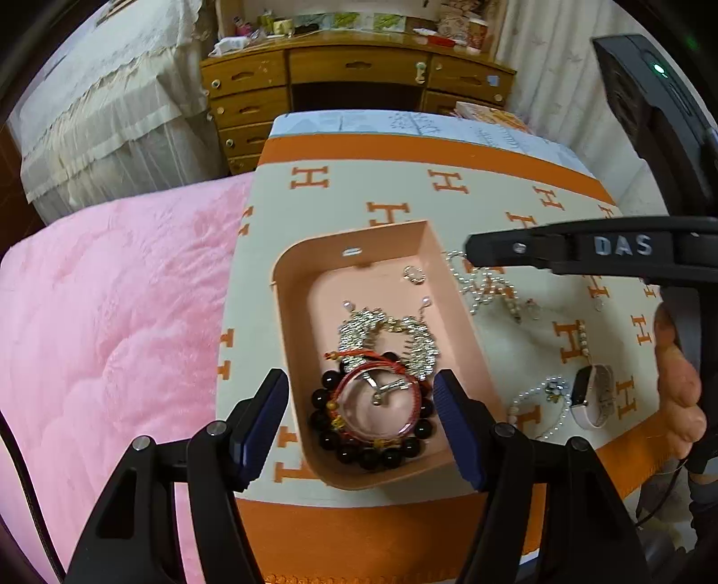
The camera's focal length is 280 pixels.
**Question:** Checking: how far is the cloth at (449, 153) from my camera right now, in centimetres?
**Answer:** about 35.0 cm

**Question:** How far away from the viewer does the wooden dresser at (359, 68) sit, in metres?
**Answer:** about 0.702 m

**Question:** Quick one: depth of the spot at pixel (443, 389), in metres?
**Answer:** about 0.099 m

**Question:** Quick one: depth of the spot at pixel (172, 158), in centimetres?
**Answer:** about 85.4 cm

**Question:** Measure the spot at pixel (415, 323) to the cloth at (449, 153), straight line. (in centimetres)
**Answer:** about 28.9 cm

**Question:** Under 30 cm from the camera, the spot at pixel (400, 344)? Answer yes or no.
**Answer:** yes

